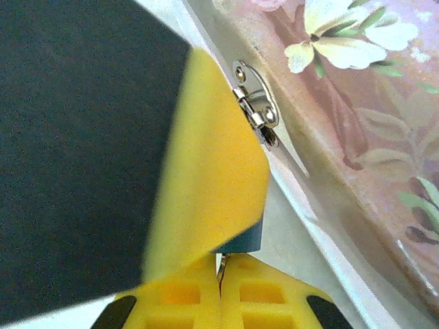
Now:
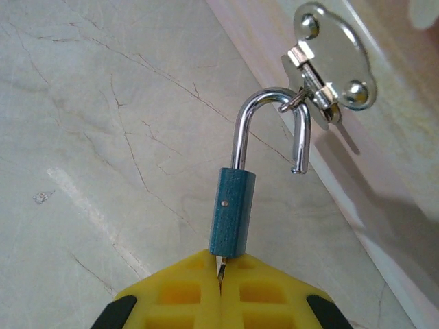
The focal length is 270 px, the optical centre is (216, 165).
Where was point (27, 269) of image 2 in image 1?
out of view
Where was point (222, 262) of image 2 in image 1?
on the gripper
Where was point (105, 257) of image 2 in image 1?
out of view
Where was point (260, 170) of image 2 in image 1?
hidden
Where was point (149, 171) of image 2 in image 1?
hidden
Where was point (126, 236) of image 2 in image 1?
out of view
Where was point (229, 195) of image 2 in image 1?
moved
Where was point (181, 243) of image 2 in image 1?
out of view
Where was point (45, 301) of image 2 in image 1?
out of view
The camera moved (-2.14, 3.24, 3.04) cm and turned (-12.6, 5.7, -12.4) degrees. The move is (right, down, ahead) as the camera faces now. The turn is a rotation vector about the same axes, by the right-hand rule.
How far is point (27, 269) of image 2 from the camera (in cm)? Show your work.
Match in image 1: out of view, so can't triangulate
Estimated depth ≈ 13.3 cm
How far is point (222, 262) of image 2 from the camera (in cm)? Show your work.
Match in image 1: it moves with the camera, so can't triangulate
Estimated depth ≈ 8.3 cm
